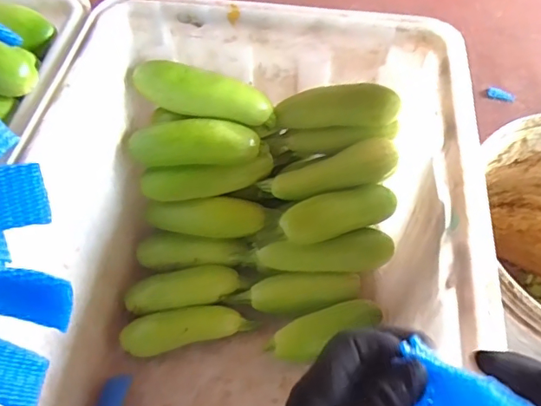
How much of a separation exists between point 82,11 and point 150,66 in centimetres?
11.5

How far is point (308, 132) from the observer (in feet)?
2.547

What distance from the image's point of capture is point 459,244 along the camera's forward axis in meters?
0.485

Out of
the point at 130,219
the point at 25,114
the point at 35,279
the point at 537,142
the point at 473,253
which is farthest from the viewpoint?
the point at 130,219

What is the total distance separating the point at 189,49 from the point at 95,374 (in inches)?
19.28

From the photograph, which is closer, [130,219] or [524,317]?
[524,317]

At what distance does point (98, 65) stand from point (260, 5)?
23.4cm

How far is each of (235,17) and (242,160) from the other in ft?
0.639

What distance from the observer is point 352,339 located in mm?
292

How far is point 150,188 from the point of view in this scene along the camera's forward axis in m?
0.799

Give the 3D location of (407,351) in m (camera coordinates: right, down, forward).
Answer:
(0.076, 0.082, 0.282)

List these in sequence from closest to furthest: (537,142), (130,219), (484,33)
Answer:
(537,142), (130,219), (484,33)

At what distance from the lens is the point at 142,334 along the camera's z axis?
2.430 ft

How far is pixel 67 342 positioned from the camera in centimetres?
65.3

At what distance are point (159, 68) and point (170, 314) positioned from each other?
1.178ft

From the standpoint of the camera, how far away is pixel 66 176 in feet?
2.047

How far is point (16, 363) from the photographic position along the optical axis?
0.437m

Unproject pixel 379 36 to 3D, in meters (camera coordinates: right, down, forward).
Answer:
(0.147, -0.224, 0.688)

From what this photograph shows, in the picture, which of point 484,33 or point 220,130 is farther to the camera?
point 484,33

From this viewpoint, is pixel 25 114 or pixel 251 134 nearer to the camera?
pixel 25 114

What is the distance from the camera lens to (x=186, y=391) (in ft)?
2.446

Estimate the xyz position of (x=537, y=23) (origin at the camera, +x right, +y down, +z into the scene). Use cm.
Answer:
(65.7, -44.0, 125.4)

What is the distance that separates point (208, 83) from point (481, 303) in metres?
0.452
